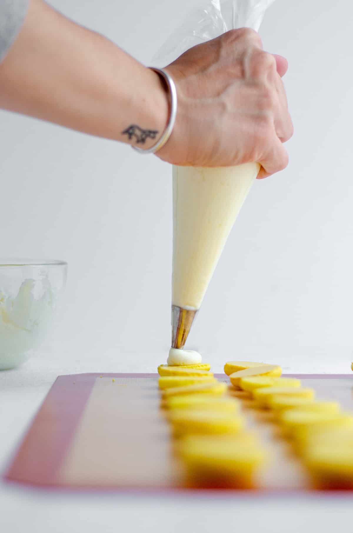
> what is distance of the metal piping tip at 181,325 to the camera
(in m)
0.719 m
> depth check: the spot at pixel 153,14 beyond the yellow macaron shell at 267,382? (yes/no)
yes
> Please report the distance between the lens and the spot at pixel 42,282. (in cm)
76.8 cm
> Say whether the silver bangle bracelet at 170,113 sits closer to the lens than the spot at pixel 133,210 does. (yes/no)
yes
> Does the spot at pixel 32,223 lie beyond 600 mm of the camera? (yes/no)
yes
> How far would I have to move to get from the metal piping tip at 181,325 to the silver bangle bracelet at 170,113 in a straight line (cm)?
19.3 cm
